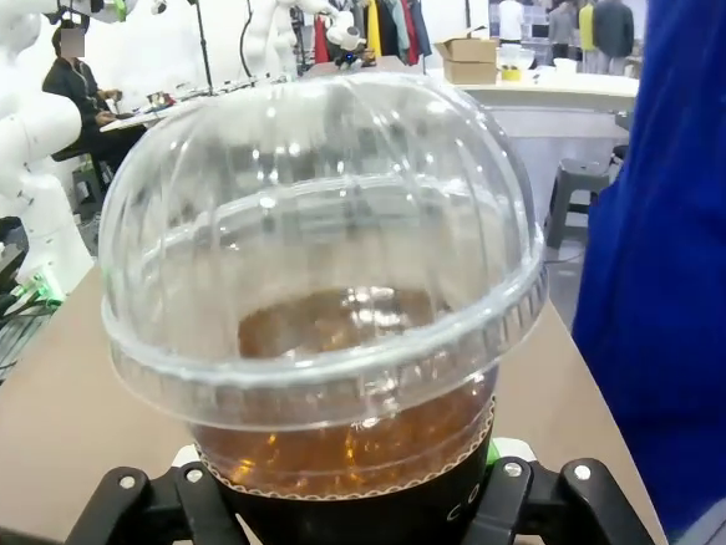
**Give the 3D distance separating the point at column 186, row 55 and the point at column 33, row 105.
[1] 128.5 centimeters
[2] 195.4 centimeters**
[2] 195.4 centimeters

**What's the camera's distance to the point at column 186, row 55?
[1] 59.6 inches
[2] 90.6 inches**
[2] 90.6 inches

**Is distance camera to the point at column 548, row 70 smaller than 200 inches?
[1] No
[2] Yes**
[2] Yes

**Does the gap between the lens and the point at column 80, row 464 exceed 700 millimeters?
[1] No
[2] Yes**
[1] No

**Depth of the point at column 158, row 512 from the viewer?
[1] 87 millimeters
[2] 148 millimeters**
[1] 87 millimeters

